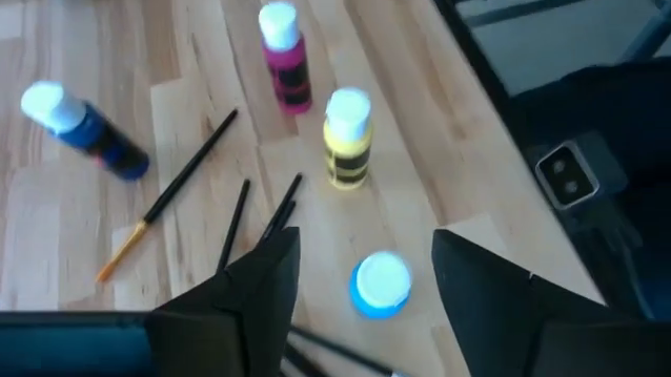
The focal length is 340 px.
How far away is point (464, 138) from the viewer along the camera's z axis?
12.10 inches

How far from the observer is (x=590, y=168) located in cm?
23.5

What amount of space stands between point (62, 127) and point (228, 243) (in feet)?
0.449

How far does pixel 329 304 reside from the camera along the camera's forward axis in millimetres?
257

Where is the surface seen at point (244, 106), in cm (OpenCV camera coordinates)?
(-8.7, -7.9, 32.8)

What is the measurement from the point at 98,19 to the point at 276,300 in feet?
1.467

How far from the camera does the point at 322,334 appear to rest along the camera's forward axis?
24.9cm

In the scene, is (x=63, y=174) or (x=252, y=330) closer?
(x=252, y=330)

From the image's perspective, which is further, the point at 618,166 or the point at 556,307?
the point at 618,166

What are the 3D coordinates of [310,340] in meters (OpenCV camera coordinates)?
(-0.018, 0.111, 0.246)

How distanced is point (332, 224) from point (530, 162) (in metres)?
0.178

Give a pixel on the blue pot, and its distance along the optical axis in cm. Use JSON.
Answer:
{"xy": [381, 283], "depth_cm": 16.7}

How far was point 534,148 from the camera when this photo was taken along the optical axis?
0.291m

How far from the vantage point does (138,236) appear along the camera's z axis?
0.280m

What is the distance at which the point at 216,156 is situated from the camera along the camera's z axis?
30.8 centimetres

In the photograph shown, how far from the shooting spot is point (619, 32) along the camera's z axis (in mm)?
1333

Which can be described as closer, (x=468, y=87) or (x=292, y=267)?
(x=292, y=267)

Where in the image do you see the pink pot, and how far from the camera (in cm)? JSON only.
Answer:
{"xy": [285, 62], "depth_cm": 25.9}

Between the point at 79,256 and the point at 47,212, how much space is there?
55 mm

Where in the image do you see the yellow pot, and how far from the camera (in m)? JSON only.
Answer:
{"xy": [347, 138], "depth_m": 0.217}
